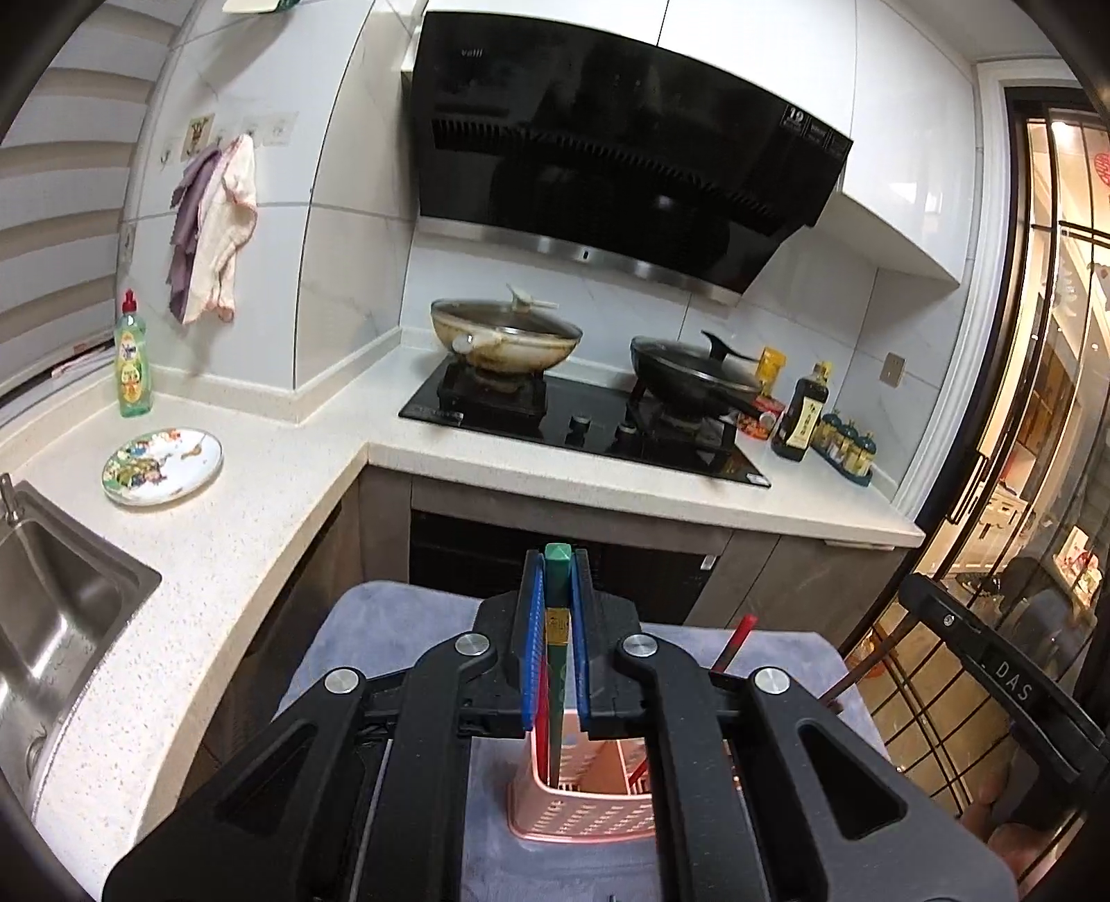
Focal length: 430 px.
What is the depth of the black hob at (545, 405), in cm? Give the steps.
Physical size ≈ 70.6 cm
Edges: (424, 382), (734, 442)
Size in pixels = √((734 − 424)² + (442 − 382)²) = 316 px
Distance from the camera = focal length × physical size / size in pixels = 430 × 70.6 / 316 = 96.1 cm
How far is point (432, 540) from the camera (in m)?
0.742
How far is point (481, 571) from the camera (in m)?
0.774
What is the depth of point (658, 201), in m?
0.859
